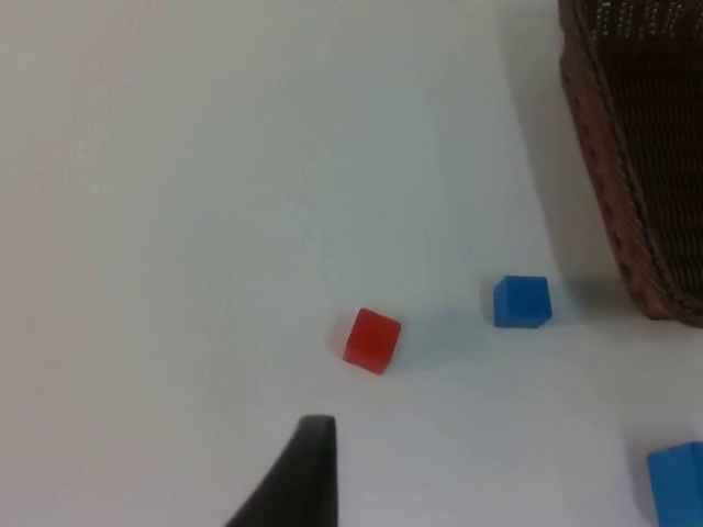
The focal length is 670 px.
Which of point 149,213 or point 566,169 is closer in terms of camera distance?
point 149,213

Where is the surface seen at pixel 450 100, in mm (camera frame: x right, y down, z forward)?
(77, -142, 547)

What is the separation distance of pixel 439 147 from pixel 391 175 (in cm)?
4.8

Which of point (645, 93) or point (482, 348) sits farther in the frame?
point (645, 93)

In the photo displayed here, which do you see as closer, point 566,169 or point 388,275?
point 388,275

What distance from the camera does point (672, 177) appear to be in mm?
526

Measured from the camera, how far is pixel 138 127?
1.638 ft

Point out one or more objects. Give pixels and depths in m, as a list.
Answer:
- red block [372,342]: 0.420 m

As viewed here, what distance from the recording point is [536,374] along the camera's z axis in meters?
0.46

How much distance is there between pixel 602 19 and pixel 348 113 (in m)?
0.22

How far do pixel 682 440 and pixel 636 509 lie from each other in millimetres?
59

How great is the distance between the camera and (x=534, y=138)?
0.54 m

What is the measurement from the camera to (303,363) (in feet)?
1.44

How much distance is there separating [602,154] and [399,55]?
18.7cm

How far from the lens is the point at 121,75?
0.52m

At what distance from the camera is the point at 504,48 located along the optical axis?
22.71 inches

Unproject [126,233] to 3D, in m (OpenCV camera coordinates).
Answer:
(-0.156, -0.029, 0.463)

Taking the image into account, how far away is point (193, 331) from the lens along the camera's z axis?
440 mm
